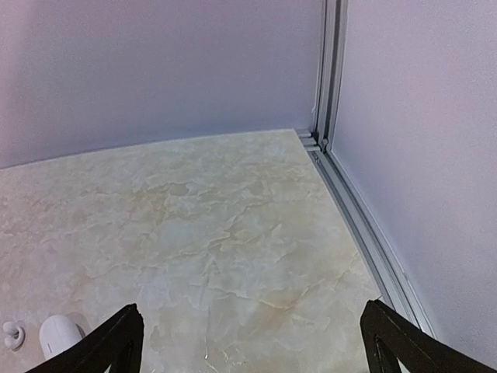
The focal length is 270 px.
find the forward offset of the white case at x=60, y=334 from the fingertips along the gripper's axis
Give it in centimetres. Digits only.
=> 3.0
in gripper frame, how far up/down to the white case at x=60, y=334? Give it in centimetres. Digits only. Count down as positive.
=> 9.3
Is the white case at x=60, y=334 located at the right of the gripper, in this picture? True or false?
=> false
